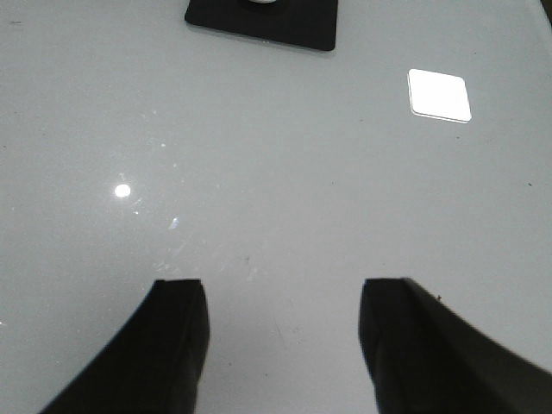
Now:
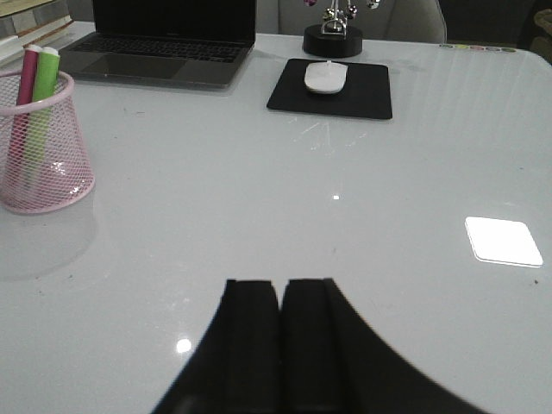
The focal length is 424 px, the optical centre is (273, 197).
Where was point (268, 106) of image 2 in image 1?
[186, 18]
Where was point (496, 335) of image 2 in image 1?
hidden
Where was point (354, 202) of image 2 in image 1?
[276, 187]
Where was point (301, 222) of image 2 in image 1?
[214, 217]
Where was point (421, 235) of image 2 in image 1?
[339, 236]
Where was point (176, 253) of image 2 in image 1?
[65, 267]
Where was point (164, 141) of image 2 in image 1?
[48, 78]
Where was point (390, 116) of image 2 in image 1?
[332, 47]
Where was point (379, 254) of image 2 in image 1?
[293, 263]
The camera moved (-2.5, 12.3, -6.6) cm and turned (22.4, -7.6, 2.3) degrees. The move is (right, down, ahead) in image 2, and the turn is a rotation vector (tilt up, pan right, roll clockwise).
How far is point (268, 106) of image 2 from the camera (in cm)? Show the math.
Match in image 1: (186, 18)
Lens distortion: small
Corrected for the turn = (186, 18) rotated by (-22.4, 7.6, -2.3) degrees = (245, 197)
Shift in y = 197 - 106 = 91 px
Pixels from centre = 197 - 197 = 0 px
Depth = (focal length × move down - pixels from centre × move ahead) / shift = (424 × 12.3 - 0 × (-6.6)) / 91 = (5215.2 - 0) / 91 = 5215.2 / 91 = 57.3 cm
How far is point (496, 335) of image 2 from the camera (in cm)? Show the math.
Match in image 1: hidden, so can't triangulate
Estimated depth ≈ 28.2 cm
